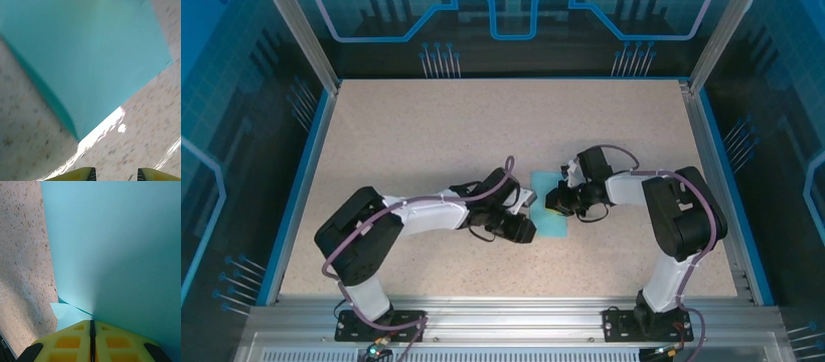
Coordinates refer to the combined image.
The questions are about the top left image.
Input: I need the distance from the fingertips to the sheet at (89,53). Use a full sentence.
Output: The sheet at (89,53) sits 73 millimetres from the gripper's fingertips.
